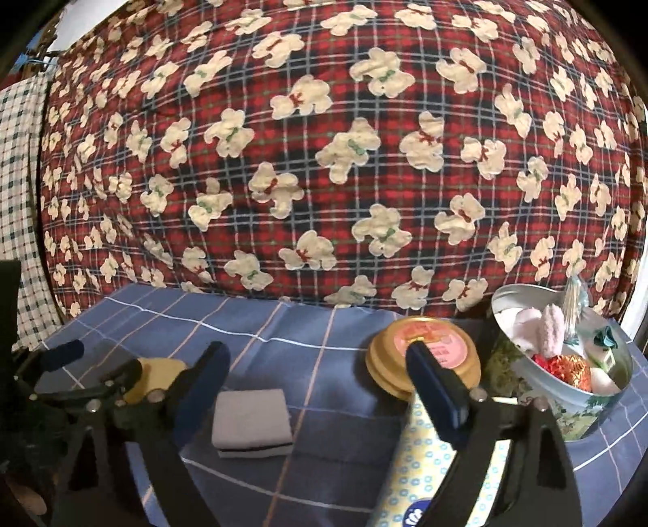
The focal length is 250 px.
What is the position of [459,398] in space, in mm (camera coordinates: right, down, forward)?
(49, 42, 67)

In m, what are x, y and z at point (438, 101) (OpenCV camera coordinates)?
(0.148, -0.215, 0.219)

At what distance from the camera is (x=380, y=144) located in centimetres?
25.8

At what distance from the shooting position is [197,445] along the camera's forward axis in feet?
0.508

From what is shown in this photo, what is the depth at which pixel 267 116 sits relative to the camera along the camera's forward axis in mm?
258

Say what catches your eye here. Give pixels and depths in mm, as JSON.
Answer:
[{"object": "yellow-dotted packet", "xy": [426, 465], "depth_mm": 101}, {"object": "grey sponge", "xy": [254, 422], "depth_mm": 156}, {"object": "red plaid bear-print quilt", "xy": [325, 162], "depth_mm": 277}]

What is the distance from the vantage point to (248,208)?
0.320m

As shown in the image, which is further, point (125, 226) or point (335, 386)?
point (125, 226)

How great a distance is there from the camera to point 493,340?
0.214 metres

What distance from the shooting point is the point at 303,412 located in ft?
0.660

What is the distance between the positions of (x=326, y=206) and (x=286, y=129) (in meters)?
0.111

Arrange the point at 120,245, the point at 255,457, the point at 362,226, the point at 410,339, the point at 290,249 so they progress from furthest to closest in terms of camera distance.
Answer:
1. the point at 120,245
2. the point at 290,249
3. the point at 362,226
4. the point at 410,339
5. the point at 255,457

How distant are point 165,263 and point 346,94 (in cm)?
41.2

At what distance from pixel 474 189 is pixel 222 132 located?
0.342 meters

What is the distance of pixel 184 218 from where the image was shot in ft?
1.104

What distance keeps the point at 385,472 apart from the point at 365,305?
253 millimetres

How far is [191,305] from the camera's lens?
0.372 metres

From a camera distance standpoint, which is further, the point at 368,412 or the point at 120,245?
the point at 120,245
